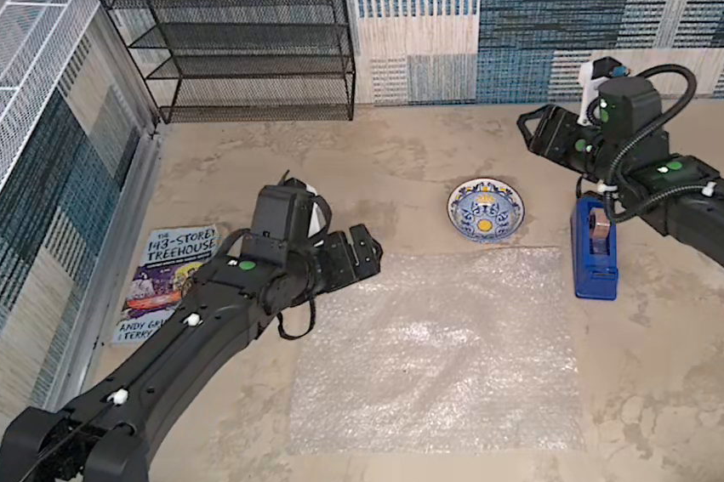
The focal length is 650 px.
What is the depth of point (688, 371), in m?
0.913
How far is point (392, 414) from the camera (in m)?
0.867
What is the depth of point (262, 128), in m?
1.208
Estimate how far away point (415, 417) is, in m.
0.866
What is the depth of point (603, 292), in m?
0.970
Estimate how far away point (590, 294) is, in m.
0.963
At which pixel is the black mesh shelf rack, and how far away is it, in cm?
(230, 25), 113.4 cm
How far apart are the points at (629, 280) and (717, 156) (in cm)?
32.3
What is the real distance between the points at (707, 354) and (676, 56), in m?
0.548
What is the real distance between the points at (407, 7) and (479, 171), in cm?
31.0
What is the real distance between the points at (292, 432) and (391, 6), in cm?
68.5
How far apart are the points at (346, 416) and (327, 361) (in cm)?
8.3
